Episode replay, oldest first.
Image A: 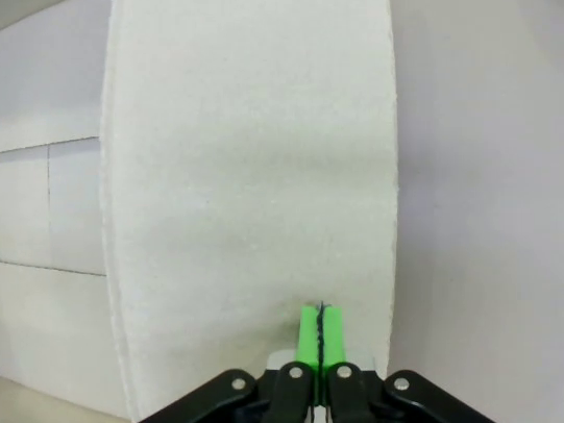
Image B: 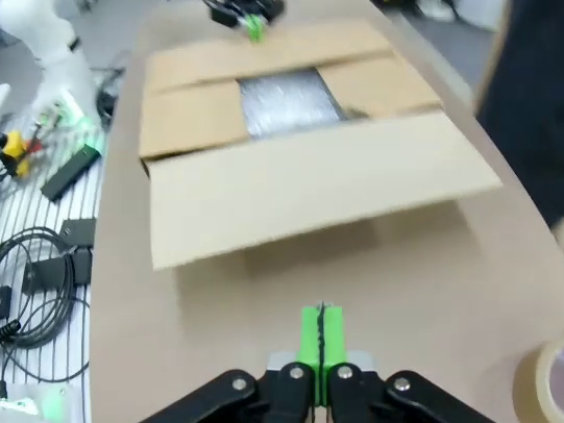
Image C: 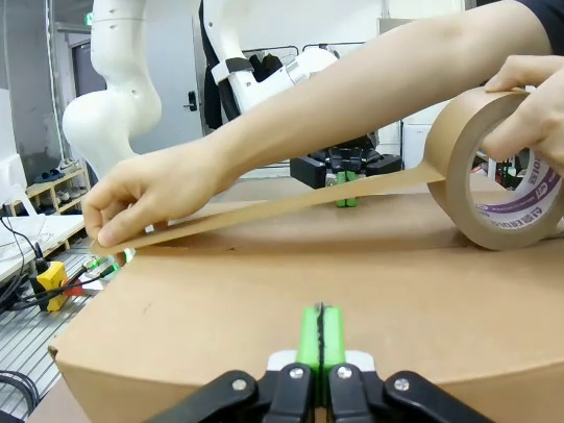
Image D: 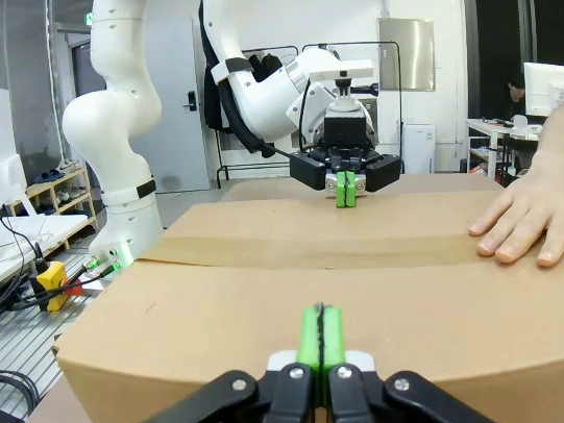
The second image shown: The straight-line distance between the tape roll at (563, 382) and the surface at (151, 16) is 111.4 centimeters.
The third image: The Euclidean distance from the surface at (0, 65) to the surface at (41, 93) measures 59.9 centimeters.
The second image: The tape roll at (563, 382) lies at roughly 29.6 centimeters from the camera.
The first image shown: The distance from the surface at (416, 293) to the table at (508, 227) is 7.3 centimeters.
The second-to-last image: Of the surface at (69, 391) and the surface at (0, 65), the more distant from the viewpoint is the surface at (0, 65).
